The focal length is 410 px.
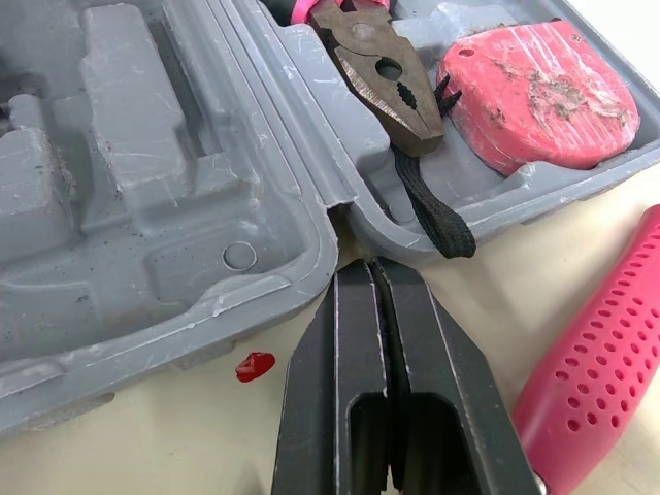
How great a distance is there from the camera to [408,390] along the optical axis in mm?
56

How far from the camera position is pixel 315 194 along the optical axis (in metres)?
0.095

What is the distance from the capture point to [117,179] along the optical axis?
0.093 m

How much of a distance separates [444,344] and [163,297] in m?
0.067

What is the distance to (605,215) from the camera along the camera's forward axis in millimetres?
142

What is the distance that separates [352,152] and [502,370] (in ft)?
0.234

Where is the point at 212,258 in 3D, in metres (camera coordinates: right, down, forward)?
(-0.030, 0.002, 0.104)

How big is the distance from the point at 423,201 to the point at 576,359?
0.057 m

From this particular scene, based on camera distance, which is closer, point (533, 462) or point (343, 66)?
point (533, 462)

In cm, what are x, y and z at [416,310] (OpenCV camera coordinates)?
(1.4, 1.1, 6.9)

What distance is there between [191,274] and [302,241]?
0.102 feet

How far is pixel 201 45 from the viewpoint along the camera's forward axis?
11.2cm

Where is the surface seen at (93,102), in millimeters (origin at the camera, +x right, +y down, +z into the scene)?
(-60, -37, 101)

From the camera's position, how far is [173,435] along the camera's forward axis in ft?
0.298

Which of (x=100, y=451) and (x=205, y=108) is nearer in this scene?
(x=100, y=451)

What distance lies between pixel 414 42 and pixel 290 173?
0.071 meters

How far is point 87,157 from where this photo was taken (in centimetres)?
11.3

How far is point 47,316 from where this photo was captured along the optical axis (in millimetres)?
92

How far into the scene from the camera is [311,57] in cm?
11.6

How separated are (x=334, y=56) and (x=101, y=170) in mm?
75
